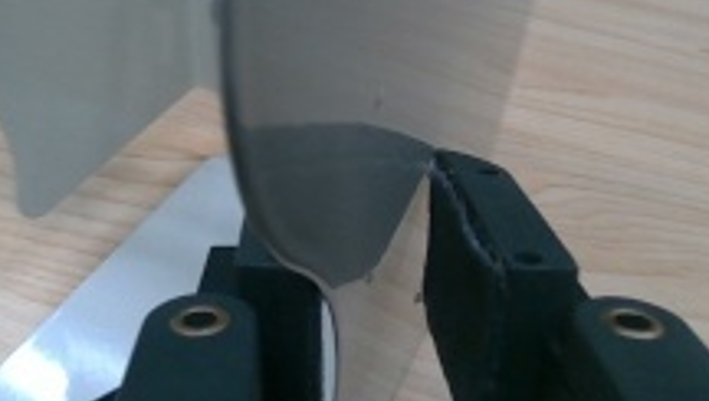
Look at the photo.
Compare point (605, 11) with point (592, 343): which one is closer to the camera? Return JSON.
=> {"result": "point (592, 343)"}
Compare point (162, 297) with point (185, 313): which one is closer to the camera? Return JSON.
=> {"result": "point (185, 313)"}
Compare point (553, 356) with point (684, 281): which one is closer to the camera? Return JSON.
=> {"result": "point (553, 356)"}
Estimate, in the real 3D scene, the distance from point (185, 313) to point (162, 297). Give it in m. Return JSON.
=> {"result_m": 0.121}
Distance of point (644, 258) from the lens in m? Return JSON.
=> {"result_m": 0.220}
